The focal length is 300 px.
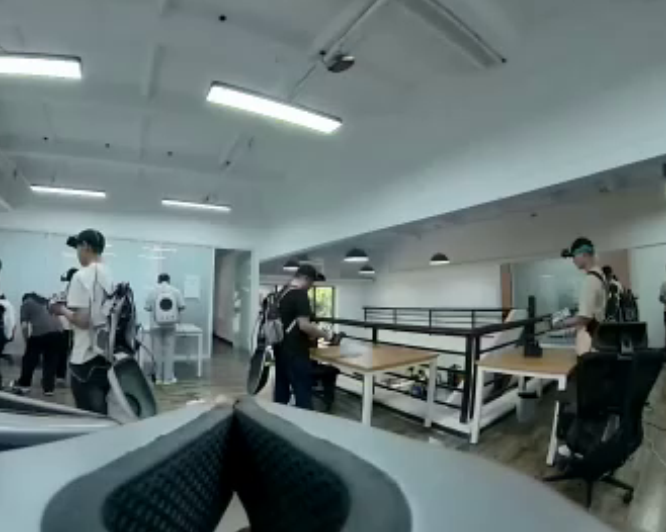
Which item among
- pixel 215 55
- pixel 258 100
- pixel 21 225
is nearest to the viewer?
pixel 258 100

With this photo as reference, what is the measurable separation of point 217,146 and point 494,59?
3697 mm

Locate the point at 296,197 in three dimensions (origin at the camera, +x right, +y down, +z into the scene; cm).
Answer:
(-60.8, -120.7, 527.8)

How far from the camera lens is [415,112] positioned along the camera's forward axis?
3307 mm

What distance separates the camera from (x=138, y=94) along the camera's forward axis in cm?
271.6

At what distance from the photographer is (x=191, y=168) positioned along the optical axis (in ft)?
14.622

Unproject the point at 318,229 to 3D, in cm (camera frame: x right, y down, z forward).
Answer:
(-20.8, -56.3, 476.2)

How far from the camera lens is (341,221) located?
14.308ft

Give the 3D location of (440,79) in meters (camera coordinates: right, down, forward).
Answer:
(1.233, -1.926, 3.023)

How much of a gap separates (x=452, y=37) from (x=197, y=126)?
10.358 ft

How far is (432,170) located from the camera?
126.13 inches

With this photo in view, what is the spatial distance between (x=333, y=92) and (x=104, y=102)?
2.717 m

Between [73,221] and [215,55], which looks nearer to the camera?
[215,55]

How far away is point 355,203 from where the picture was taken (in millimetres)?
4120

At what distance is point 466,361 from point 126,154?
5256mm

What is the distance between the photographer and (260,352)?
8.641ft

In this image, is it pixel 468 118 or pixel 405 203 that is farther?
pixel 405 203

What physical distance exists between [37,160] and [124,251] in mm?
2316

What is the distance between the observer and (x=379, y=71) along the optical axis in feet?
9.584

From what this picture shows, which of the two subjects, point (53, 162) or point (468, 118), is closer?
point (468, 118)

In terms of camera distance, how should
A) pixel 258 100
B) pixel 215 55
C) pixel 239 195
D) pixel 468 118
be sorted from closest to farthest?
pixel 258 100, pixel 215 55, pixel 468 118, pixel 239 195

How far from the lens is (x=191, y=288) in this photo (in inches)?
208.24

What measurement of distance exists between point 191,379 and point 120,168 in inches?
151.26
